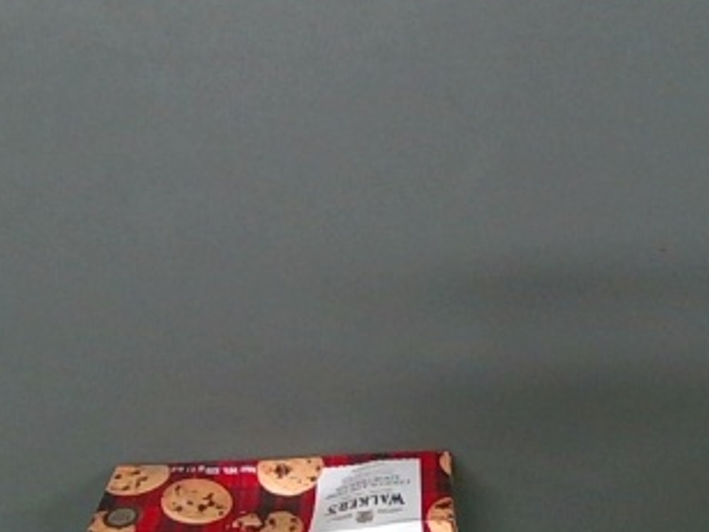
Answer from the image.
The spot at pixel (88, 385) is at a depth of 0.630 m.
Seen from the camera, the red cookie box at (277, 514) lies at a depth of 0.587 m.
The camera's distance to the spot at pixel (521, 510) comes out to 0.642 m.
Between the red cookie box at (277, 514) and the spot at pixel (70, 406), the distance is 0.171 m.
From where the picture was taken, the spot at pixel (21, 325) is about 0.620 m away.
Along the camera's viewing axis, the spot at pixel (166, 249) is 0.601 m out.
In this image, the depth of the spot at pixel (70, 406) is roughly 0.634 m.
